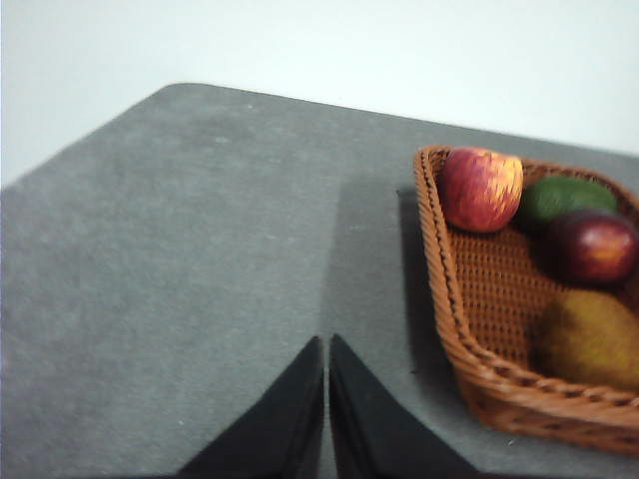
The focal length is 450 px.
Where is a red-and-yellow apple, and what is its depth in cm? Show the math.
Pixel: (480, 189)
Edges: (469, 230), (487, 149)
Span in the image = √((487 − 469)² + (230 − 149)²) = 83 px
Real span ≈ 6.9 cm
Distance = focal length × real span / span in the image = 450 × 6.9 / 83 = 37.4 cm
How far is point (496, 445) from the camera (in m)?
0.24
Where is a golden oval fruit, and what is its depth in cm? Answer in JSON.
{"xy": [590, 340], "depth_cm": 24.4}
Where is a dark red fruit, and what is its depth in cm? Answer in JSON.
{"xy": [594, 247], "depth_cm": 32.8}
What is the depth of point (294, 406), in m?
0.09
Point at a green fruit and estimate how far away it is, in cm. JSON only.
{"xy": [565, 197], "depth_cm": 38.1}
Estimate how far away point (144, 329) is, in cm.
27.1
